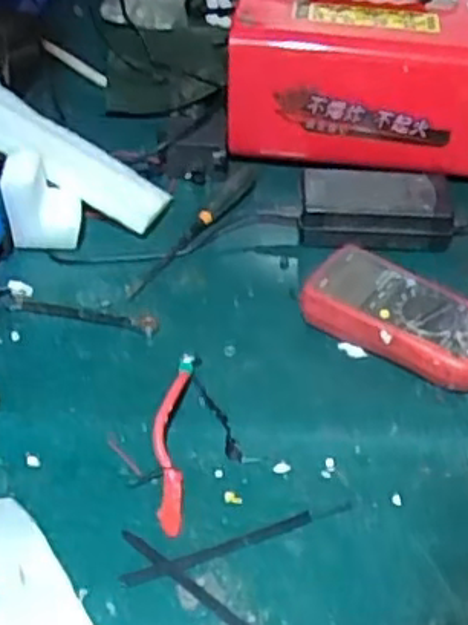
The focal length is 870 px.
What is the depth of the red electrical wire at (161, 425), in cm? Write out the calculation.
Opposite edges: (182, 357), (168, 537)
True size ≈ 13.8 cm
Size in pixels = √((182 − 168)² + (537 − 357)²) = 181 px
Distance from the camera = focal length × true size ÷ size in pixels = 870 × 13.8 ÷ 181 = 66.3 cm
